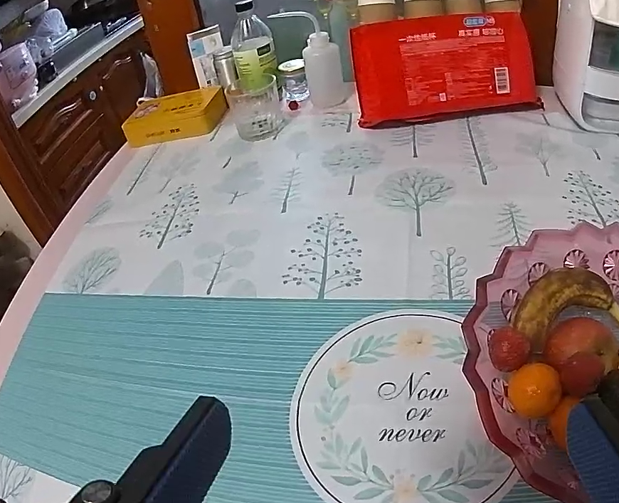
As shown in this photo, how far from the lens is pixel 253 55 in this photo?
688mm

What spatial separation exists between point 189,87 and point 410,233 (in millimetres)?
640

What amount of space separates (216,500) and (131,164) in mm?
591

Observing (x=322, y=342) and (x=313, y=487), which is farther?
(x=322, y=342)

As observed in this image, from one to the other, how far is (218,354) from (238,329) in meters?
0.033

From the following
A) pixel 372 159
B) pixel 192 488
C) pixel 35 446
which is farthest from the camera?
pixel 372 159

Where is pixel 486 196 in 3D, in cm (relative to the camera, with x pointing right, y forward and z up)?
(20.9, 49.2, 6.8)

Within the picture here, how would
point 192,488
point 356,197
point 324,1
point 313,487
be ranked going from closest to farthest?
point 192,488, point 313,487, point 356,197, point 324,1

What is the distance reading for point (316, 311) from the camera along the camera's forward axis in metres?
0.423

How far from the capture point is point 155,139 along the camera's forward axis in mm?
753

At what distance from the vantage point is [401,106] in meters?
0.601

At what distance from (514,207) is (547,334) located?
21.8 cm

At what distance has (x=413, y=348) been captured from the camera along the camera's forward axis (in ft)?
1.219

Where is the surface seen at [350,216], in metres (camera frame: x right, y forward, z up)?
(0.047, 0.508, 0.041)

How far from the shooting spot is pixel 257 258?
0.490 metres

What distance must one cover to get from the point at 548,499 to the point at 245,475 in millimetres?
240

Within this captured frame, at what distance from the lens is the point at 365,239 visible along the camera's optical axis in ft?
1.569

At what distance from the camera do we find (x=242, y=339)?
0.417m

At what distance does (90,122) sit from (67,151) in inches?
6.84

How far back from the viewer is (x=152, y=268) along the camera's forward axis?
0.516 m

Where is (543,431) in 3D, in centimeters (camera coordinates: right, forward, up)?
(16.6, 26.5, -13.1)

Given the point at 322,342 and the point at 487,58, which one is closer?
the point at 322,342

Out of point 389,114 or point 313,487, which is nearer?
point 313,487
